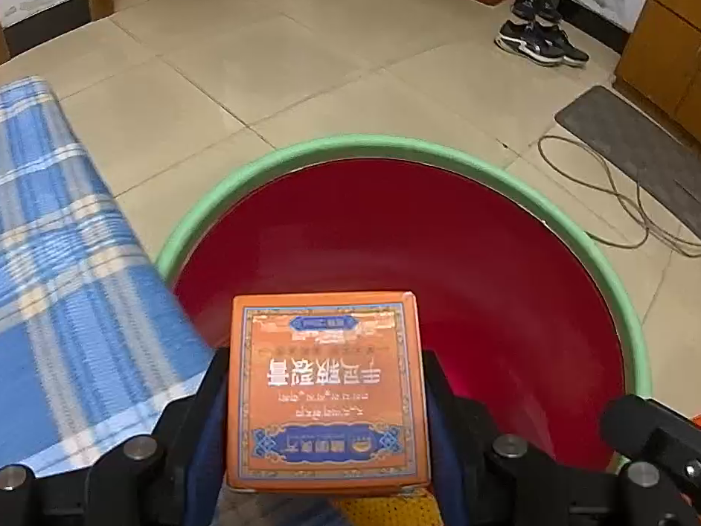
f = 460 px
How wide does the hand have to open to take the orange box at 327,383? Around 1.7 in
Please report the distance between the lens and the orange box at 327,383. Around 3.8 in
